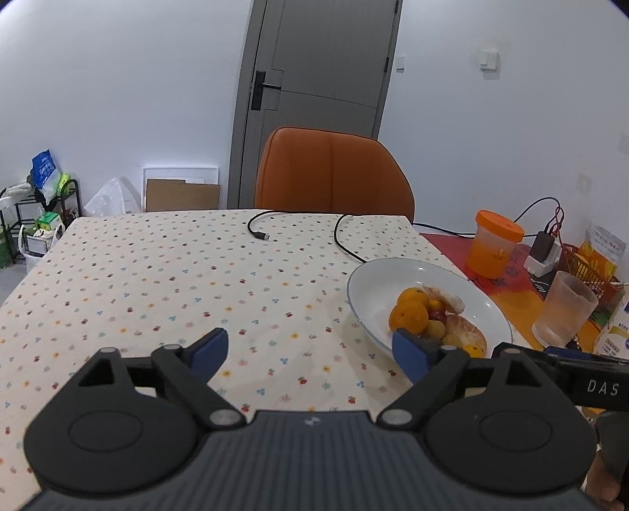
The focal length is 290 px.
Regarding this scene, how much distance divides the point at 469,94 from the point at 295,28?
1020 mm

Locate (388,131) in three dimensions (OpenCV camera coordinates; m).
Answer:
(0.458, -0.790, 1.603)

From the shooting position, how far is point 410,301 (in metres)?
0.317

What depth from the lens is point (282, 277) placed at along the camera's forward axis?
14.79 inches

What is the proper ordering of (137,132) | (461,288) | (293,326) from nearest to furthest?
1. (293,326)
2. (461,288)
3. (137,132)

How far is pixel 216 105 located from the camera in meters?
1.408

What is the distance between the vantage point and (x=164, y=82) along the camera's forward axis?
1.243 meters

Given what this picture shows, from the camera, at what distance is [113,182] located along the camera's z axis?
1293mm

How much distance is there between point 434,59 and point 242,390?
1.594m

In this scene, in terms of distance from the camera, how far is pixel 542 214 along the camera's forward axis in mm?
724

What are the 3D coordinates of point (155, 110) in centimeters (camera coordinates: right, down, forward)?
(-87.9, -85.3, 130.9)

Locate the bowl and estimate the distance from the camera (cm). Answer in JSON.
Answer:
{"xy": [370, 287], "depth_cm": 34.5}

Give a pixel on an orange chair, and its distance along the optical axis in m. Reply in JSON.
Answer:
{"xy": [334, 173], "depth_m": 0.763}

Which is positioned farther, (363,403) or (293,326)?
(293,326)

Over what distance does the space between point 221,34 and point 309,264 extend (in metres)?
1.552

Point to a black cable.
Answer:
(335, 235)

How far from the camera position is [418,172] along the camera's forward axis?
1.371m

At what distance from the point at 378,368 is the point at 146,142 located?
1.705 metres

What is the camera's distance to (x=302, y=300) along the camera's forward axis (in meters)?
0.339

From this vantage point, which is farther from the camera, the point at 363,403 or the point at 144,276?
the point at 144,276
